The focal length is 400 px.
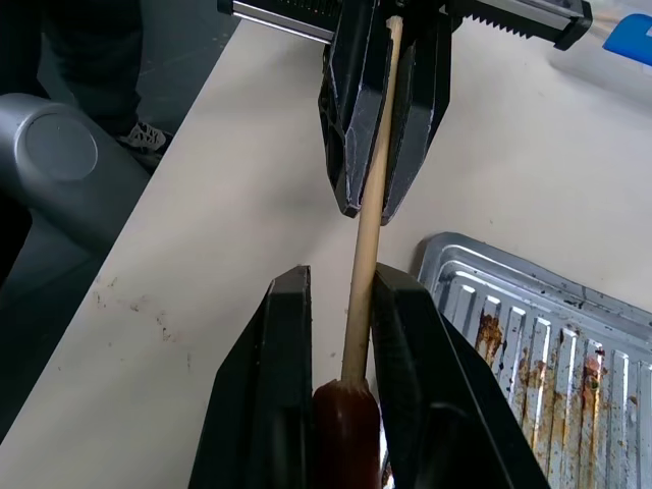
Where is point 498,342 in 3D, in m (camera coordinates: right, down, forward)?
(0.076, 0.042, 0.172)

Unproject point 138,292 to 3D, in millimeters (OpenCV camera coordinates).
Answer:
(-74, 20, 162)

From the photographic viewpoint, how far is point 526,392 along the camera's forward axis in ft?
0.544

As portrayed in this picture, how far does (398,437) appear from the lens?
6.9 cm

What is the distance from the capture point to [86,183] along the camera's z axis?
13.53 inches

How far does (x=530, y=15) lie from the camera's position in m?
0.117

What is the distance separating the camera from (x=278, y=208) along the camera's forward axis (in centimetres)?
18.9

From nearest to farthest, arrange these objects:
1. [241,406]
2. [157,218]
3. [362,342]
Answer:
[241,406] < [362,342] < [157,218]

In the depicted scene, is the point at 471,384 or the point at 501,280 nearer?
the point at 471,384

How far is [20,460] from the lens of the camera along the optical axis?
129 mm

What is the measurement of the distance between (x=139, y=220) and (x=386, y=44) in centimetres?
12.8

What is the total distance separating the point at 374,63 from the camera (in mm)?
100

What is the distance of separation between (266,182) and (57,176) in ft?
0.757

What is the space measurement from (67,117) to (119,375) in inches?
10.93

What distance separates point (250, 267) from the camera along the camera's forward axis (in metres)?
0.174

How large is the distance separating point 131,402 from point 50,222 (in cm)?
28.9

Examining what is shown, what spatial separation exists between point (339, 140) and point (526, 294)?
13.1 cm

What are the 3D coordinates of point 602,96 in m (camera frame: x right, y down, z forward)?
(0.188, -0.098, 0.265)

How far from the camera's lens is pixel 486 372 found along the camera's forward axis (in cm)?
6.7

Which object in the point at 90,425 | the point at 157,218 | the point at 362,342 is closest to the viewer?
the point at 362,342

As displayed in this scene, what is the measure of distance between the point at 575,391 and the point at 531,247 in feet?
0.227

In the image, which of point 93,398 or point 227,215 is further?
point 227,215

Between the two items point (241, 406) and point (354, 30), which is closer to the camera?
point (241, 406)
